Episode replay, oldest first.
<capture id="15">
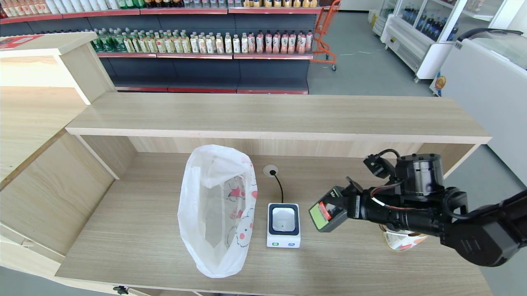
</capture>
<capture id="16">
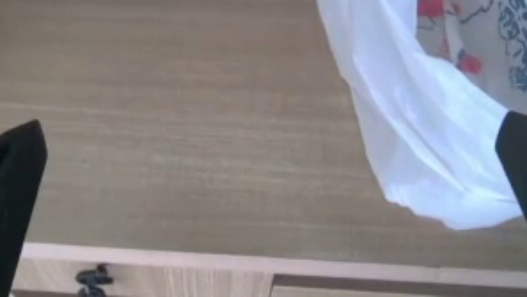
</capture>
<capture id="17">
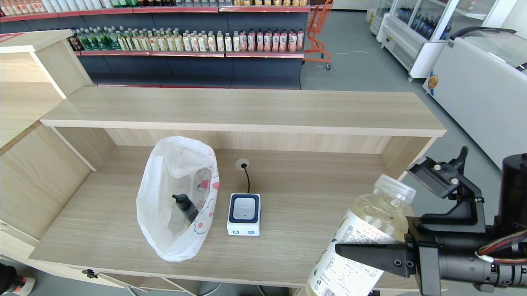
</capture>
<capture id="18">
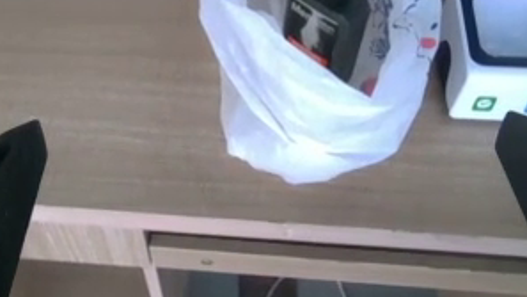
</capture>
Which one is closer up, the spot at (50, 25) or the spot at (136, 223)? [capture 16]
The spot at (136, 223)
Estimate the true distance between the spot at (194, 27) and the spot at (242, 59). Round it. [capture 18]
18 cm
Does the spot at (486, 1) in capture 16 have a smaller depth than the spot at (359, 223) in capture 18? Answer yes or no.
No
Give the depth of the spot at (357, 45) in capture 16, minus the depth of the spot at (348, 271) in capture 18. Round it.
-12 cm
